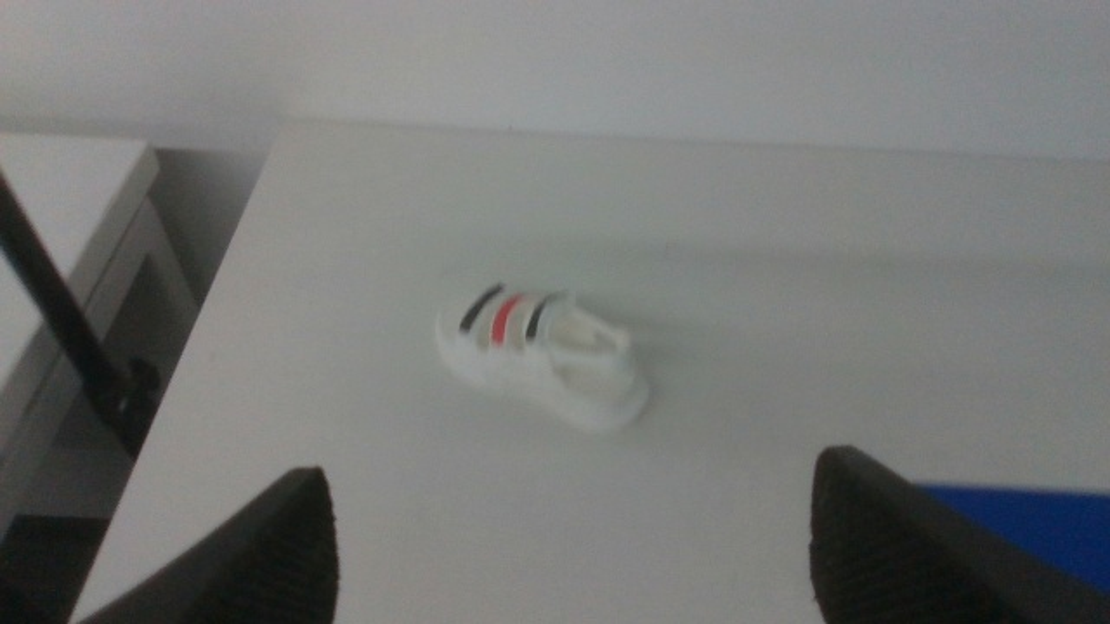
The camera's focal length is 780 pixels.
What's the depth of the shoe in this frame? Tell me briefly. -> Seen from the camera, the shoe lies at a depth of 16.0 inches.
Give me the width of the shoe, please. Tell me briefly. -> The span of the shoe from edge to edge is 2.5 inches.
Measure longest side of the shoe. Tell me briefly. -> At full length, the shoe measures close to 4.5 inches.
